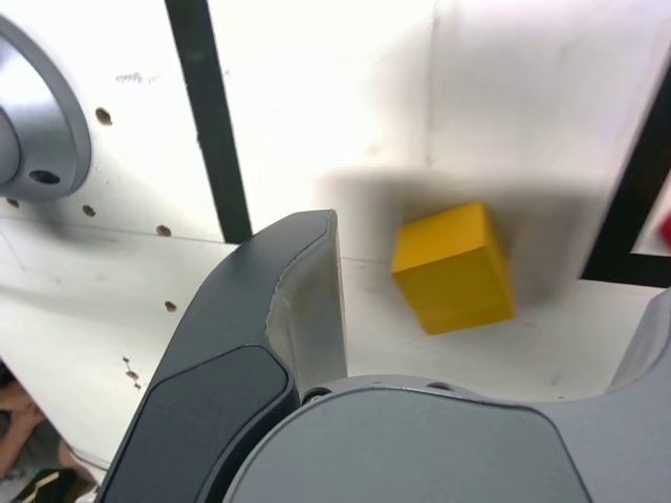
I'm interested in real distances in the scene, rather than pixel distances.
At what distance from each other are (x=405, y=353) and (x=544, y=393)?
0.289 ft

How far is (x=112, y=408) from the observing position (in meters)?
0.410

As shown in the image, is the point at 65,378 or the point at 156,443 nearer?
the point at 156,443

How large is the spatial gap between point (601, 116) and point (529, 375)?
0.155 m

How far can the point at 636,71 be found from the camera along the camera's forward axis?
14.5 cm

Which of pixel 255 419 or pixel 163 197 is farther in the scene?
pixel 163 197

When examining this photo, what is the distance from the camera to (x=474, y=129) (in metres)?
0.170

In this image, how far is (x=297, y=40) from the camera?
0.166 m

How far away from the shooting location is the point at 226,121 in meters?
0.195

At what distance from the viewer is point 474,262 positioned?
0.533 feet

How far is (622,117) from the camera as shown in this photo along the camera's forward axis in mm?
154

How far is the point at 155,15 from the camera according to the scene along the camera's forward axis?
17.4 centimetres

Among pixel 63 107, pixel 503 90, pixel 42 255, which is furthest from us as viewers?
pixel 42 255

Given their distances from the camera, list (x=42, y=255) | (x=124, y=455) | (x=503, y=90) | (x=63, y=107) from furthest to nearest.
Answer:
(x=42, y=255) > (x=63, y=107) > (x=503, y=90) > (x=124, y=455)

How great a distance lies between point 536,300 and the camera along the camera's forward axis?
0.212m

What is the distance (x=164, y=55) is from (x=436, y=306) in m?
0.166

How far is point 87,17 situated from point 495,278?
0.691 feet

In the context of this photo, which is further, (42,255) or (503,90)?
(42,255)

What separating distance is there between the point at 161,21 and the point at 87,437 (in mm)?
484

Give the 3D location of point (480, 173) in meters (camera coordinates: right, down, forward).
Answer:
(0.066, -0.035, 0.180)

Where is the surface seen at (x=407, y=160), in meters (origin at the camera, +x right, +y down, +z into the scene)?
(0.034, -0.041, 0.185)

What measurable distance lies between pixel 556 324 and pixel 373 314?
9.9cm

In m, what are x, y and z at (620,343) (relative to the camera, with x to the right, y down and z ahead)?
(0.153, 0.048, 0.215)
